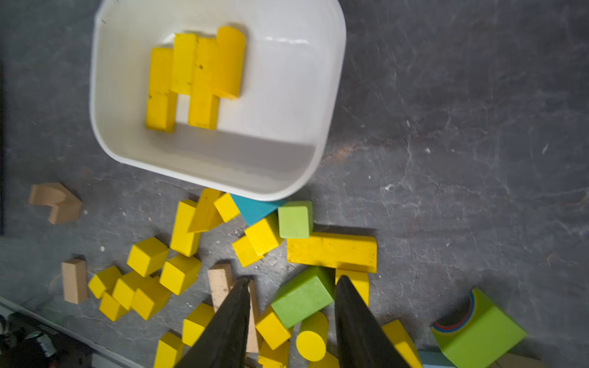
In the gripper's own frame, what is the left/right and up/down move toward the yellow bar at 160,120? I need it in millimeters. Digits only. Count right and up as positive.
(-158, 34)
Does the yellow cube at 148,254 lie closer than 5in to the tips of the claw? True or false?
false
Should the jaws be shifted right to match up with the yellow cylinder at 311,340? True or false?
true
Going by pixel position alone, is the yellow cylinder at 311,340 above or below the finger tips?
below
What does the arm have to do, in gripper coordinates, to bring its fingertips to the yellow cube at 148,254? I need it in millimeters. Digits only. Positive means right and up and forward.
(-177, -106, 125)
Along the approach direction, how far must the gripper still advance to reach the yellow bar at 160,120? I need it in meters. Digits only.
0.189
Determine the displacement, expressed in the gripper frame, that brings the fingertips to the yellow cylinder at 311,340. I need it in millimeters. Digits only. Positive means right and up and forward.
(21, -139, 54)
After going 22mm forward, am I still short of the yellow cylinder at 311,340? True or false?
true
